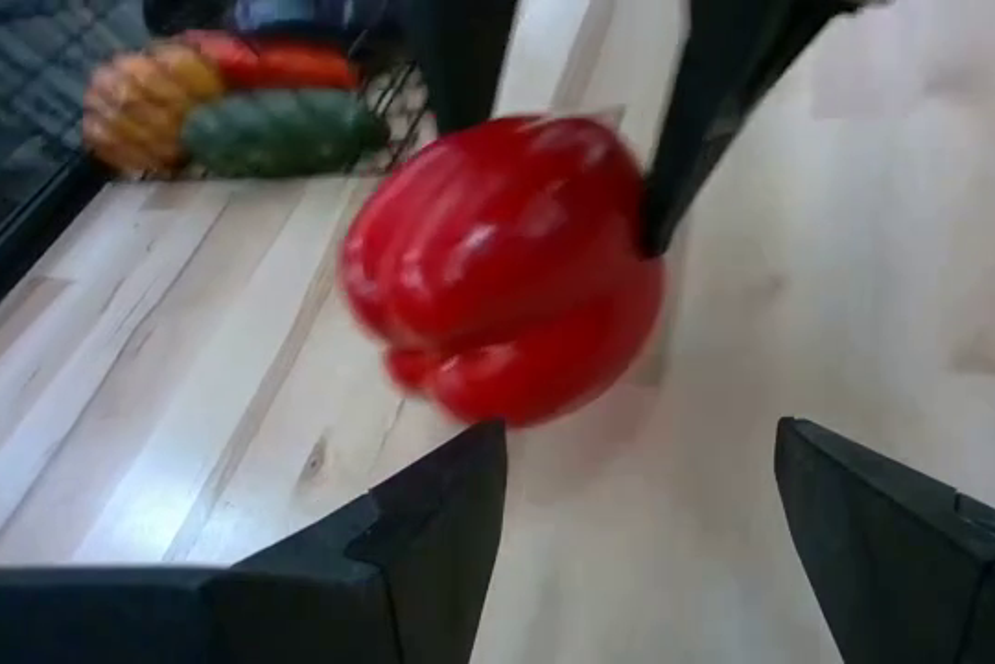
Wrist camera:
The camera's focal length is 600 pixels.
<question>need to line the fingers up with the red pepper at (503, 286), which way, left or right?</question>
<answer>Left</answer>
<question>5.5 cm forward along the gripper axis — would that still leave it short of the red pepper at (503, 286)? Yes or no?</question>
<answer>No</answer>
